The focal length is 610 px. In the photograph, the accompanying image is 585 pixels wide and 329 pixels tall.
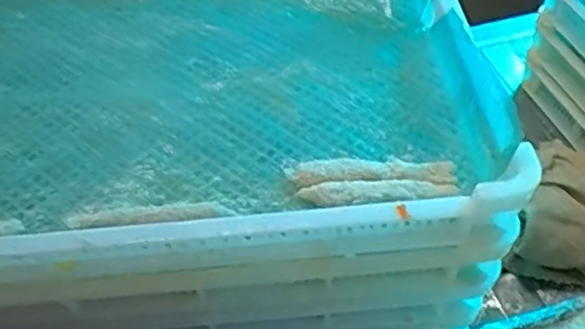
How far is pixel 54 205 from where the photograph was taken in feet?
1.547

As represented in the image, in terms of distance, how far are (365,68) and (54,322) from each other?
342 millimetres

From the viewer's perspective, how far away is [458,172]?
47.4 centimetres

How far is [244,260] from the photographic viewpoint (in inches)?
17.52

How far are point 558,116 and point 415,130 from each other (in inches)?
18.16

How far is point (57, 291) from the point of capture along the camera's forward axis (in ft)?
1.462

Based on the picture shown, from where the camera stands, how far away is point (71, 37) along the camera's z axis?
24.26 inches

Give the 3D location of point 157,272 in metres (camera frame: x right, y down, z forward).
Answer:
(-0.100, 0.080, 0.445)

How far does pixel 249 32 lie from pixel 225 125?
130 millimetres

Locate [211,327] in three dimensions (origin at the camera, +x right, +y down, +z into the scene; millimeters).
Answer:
(-67, 137, 501)

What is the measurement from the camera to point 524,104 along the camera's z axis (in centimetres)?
88.2

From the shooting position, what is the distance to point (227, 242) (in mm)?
434

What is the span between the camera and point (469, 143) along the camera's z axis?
48.2cm

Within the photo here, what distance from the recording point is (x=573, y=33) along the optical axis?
772 mm

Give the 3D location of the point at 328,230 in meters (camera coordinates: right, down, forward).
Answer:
(0.026, 0.048, 0.430)

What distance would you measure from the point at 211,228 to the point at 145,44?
26.8 cm

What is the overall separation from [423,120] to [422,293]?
0.147 m
